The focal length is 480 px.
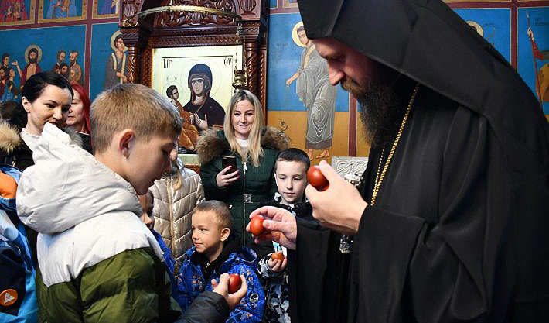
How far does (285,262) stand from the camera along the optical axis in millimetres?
3023

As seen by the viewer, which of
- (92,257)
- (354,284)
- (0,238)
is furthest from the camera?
(0,238)

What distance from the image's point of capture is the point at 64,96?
127 inches

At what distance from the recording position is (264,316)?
3.40 metres

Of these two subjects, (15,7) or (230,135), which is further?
(15,7)

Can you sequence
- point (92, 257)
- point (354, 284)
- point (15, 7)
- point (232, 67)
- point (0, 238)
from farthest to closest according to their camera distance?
point (15, 7), point (232, 67), point (0, 238), point (354, 284), point (92, 257)

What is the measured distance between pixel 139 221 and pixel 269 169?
289 cm

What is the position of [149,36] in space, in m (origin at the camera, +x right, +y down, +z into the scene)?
(-1.94, -1.93, 7.52)

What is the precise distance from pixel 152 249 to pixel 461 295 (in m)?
0.88

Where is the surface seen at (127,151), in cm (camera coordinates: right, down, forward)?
(-48, -3, 158)

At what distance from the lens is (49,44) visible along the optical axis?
326 inches

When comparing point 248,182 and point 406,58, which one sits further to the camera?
point 248,182

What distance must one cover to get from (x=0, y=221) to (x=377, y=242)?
1.71 m

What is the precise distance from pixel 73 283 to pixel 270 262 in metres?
1.70

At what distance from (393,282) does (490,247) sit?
0.91ft

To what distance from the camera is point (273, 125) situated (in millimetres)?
7250

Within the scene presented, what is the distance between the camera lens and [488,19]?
22.0 feet

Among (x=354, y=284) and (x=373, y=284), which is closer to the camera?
(x=373, y=284)

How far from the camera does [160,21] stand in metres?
7.45

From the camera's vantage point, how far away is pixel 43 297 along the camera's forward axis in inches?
58.9

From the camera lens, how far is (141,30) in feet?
23.9

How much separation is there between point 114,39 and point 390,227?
7.53m

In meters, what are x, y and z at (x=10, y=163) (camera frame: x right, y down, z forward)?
(-1.61, 0.01, 2.96)
